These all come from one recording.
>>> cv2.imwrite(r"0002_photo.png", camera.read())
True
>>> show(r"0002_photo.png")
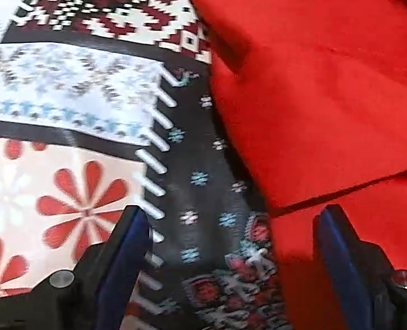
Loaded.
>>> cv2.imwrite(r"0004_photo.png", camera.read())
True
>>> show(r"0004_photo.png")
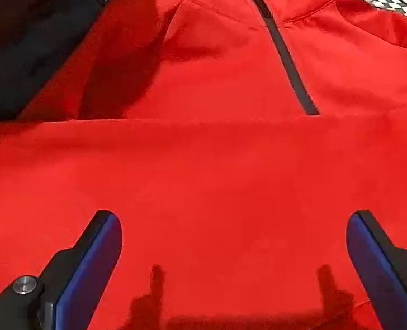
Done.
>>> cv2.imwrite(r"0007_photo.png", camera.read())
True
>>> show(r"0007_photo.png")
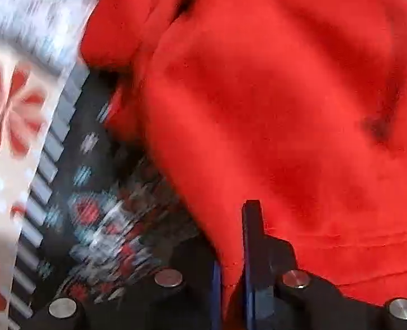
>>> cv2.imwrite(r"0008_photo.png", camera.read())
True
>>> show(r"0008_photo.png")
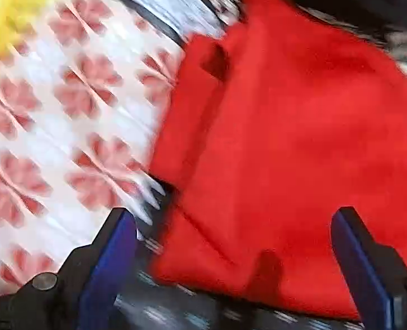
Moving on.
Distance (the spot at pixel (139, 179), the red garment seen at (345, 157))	128 mm
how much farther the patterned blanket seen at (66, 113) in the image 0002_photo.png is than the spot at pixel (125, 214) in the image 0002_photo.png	27 mm
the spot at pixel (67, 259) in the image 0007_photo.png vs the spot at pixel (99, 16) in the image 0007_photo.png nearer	the spot at pixel (67, 259) in the image 0007_photo.png
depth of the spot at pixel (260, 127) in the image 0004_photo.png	228 mm
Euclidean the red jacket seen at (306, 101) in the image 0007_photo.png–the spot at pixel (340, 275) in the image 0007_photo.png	76 mm
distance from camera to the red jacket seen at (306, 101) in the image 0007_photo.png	138 mm
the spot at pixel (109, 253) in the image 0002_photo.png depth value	92 mm
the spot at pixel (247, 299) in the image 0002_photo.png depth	130 mm
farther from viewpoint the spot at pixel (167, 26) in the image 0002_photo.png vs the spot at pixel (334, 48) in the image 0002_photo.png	the spot at pixel (167, 26) in the image 0002_photo.png
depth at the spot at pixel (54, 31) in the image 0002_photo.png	142 mm
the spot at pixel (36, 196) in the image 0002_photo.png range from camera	125 mm
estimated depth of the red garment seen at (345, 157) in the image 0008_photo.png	207 mm
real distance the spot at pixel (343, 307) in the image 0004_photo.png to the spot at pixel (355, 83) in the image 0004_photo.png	185 mm
